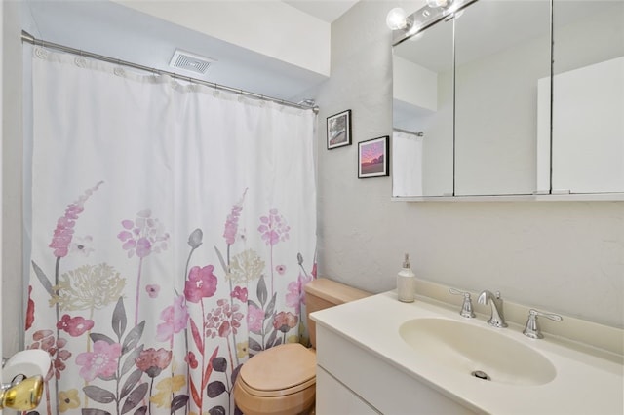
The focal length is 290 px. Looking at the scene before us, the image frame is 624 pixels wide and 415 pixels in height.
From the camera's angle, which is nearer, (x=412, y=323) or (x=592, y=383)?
(x=592, y=383)

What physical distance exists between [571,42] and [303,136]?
129cm

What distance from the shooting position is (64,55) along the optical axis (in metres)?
1.16

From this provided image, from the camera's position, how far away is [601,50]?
2.81ft

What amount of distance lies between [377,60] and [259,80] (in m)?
0.78

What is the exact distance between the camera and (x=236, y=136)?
158 centimetres

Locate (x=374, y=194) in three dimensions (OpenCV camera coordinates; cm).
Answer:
(34, -7, 157)

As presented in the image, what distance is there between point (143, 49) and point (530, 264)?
2054mm

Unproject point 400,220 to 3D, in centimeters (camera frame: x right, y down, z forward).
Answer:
(44, 7, 144)

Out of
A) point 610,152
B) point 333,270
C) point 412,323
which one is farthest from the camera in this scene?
point 333,270

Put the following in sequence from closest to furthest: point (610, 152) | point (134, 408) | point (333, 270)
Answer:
point (610, 152), point (134, 408), point (333, 270)

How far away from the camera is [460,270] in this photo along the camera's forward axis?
120cm

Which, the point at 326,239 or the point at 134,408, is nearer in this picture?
the point at 134,408

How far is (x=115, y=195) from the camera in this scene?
1.25 m

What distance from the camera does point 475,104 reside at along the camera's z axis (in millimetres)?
1140

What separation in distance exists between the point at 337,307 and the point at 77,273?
42.6 inches

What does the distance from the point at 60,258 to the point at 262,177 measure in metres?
0.97

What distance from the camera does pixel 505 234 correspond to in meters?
1.07

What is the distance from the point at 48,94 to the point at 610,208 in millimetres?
2010

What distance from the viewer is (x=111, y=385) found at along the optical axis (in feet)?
4.06

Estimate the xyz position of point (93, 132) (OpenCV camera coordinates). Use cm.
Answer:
(-93, -32, 121)

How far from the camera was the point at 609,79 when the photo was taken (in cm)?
84

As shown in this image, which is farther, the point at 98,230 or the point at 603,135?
the point at 98,230
